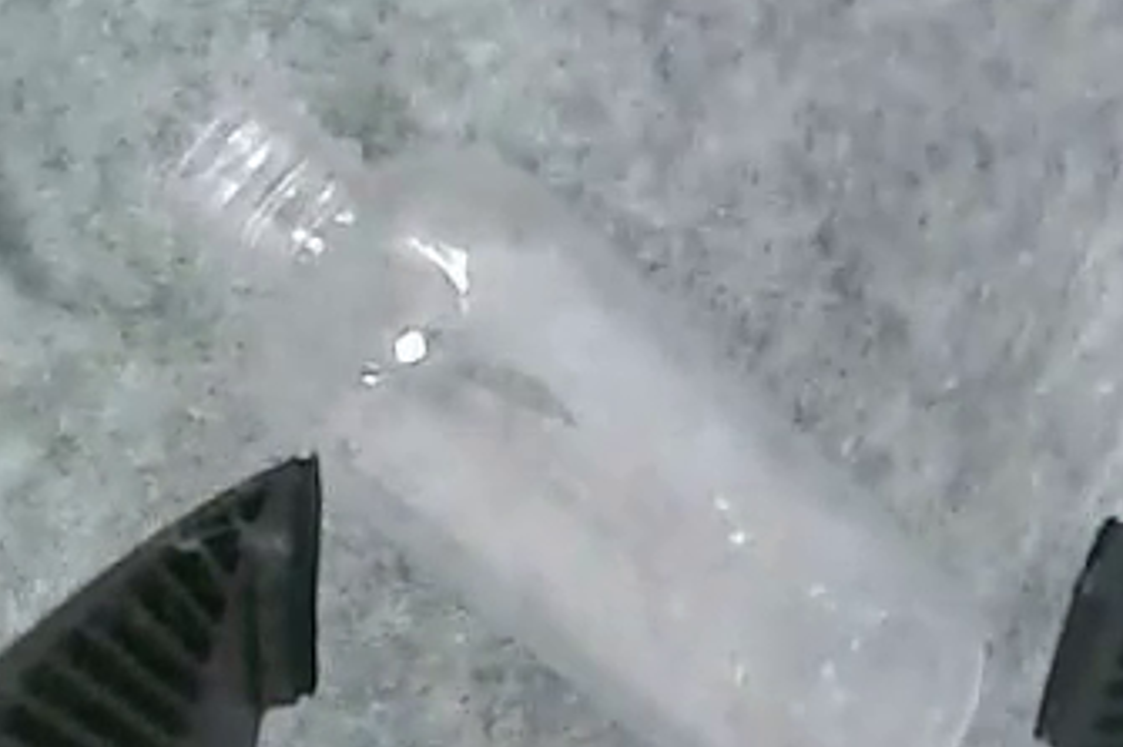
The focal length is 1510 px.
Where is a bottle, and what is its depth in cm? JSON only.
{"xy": [491, 380], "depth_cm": 20.0}
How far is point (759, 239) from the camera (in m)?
0.211
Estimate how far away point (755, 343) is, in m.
0.213
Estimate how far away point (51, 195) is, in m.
0.180
